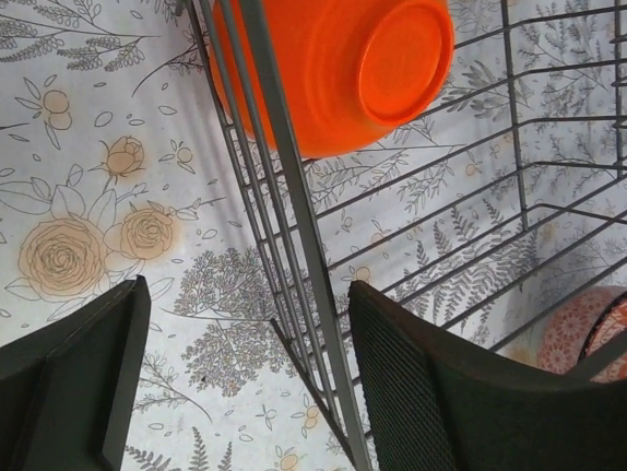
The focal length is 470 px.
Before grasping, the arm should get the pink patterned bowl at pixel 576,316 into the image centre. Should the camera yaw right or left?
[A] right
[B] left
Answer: A
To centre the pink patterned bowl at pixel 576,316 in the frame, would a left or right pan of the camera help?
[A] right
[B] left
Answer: A
